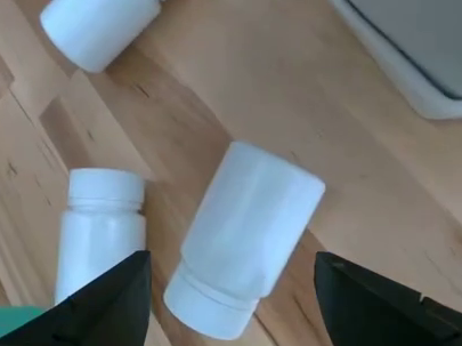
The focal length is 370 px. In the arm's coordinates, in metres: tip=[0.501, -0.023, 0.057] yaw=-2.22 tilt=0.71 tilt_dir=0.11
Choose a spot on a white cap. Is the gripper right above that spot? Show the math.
White cap: pixel (211, 311)
Spot straight below the gripper: (272, 262)
Gap right in the image ≈ -0.021 m
Gap up in the image ≈ -0.019 m
Image right, in the arm's axes = (cos(yaw), sin(yaw)) = (cos(-2.22), sin(-2.22)) = (-0.605, -0.797)
Image up, in the arm's axes = (-sin(yaw), cos(yaw)) = (0.797, -0.605)
Move = gap right × image right + gap up × image up = -0.021 × (-0.605, -0.797) + (-0.019) × (0.797, -0.605) = (-0.002, 0.028) m
Target = tip + move = (0.501, -0.023) + (-0.002, 0.028) = (0.499, 0.005) m
Distance to move = √((-0.002)² + 0.028²) = 0.028 m
Lined up (within 0.02 m)? 0.028 ≥ 0.02, so no
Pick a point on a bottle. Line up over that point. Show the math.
Bottle: pixel (102, 224)
Spot straight below the gripper: (272, 262)
Gap right in the image ≈ -0.074 m
Gap up in the image ≈ 0.014 m
Image right, in the arm's axes = (cos(yaw), sin(yaw)) = (cos(-2.22), sin(-2.22)) = (-0.605, -0.797)
Image up, in the arm's axes = (-sin(yaw), cos(yaw)) = (0.797, -0.605)
Move = gap right × image right + gap up × image up = -0.074 × (-0.605, -0.797) + 0.014 × (0.797, -0.605) = (0.056, 0.051) m
Target = tip + move = (0.501, -0.023) + (0.056, 0.051) = (0.557, 0.028) m
Distance to move = √(0.056² + 0.051²) = 0.076 m
Already lined up (within 0.02 m)? 0.076 ≥ 0.02, so no
